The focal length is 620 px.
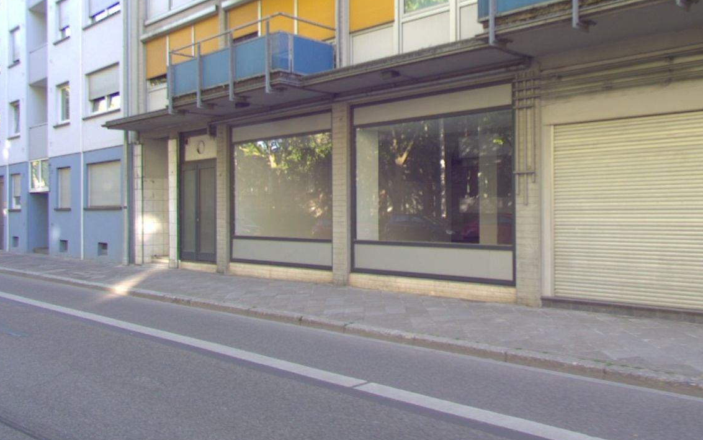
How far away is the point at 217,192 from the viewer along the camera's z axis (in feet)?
48.3

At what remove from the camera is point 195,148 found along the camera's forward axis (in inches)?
617

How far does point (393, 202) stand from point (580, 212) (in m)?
10.2

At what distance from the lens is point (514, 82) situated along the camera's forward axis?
29.4 feet

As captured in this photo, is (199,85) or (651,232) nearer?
(651,232)

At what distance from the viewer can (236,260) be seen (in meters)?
14.4

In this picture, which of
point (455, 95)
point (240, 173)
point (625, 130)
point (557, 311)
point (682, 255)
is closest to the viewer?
point (682, 255)

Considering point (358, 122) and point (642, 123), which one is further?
point (358, 122)

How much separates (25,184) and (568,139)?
21734 mm

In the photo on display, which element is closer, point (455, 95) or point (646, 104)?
point (646, 104)

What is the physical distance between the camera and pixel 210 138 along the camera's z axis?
14.8 m

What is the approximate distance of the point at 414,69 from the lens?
951 cm

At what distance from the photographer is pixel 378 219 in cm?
1218

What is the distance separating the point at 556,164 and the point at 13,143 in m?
22.9

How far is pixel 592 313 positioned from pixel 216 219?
9139mm

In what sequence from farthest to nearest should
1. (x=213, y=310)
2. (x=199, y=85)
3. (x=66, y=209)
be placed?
1. (x=66, y=209)
2. (x=199, y=85)
3. (x=213, y=310)

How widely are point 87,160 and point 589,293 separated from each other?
1658 centimetres

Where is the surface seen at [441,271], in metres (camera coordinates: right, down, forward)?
(1.50, 0.82, 10.22)

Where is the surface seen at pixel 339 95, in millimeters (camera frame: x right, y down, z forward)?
(-213, -2281, 11624)

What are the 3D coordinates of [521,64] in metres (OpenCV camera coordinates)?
(2.50, -2.22, 8.90)

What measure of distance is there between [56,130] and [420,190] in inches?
496

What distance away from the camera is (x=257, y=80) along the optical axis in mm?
11350

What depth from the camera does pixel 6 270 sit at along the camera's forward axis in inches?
754
